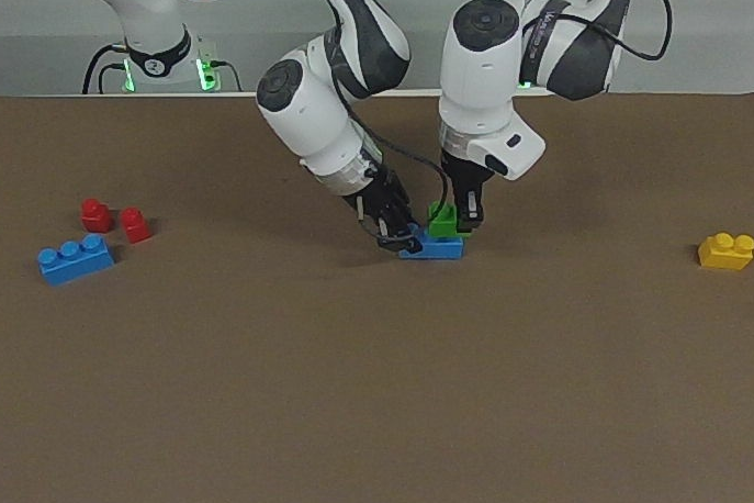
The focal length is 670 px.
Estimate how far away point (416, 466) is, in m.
0.860
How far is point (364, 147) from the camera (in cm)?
86.0
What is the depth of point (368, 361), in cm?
94.0
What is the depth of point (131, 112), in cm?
120.9
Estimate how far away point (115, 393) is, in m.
0.905
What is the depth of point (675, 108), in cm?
123.5
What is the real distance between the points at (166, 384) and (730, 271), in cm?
84.7
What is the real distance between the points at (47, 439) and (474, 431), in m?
0.554
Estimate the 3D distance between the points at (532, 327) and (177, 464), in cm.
51.9
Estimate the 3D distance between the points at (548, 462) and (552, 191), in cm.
45.3
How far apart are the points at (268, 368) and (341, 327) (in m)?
0.118
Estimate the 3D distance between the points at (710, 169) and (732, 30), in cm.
104.1
